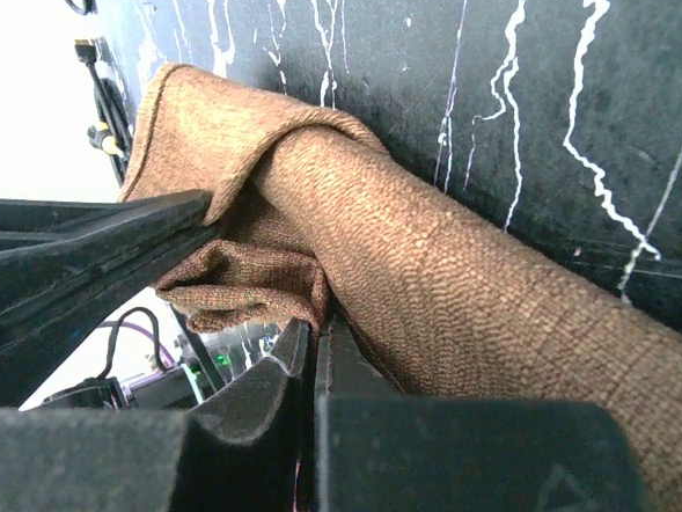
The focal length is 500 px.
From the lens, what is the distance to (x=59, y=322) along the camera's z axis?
4.61 inches

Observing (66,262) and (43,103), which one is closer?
(66,262)

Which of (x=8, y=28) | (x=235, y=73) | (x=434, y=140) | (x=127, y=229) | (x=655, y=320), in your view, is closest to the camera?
(x=655, y=320)

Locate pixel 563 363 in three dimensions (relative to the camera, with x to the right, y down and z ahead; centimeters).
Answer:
(3.0, 1.4, 6.7)

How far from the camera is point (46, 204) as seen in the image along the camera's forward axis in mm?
147

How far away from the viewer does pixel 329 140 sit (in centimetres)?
11.1

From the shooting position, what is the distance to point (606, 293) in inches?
2.79

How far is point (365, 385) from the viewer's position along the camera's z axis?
89 millimetres

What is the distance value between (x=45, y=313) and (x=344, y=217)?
74mm

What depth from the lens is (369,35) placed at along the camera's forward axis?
4.22 inches

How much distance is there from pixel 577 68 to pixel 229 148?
8.6 cm

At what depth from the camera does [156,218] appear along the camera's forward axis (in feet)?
0.422

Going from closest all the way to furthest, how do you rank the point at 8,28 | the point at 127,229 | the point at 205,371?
the point at 127,229
the point at 205,371
the point at 8,28

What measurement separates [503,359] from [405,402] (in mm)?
47

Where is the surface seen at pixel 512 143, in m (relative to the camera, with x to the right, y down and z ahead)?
(0.028, -0.019, 0.083)

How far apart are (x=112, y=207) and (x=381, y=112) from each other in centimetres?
7.7

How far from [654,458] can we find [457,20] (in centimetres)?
7.1

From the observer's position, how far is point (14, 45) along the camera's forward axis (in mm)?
471

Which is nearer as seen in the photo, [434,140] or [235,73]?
[434,140]

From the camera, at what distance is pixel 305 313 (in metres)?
0.135

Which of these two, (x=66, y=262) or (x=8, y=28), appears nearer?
(x=66, y=262)

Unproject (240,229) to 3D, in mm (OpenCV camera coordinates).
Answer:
(-30, -8, 148)

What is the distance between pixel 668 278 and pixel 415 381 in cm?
5.0
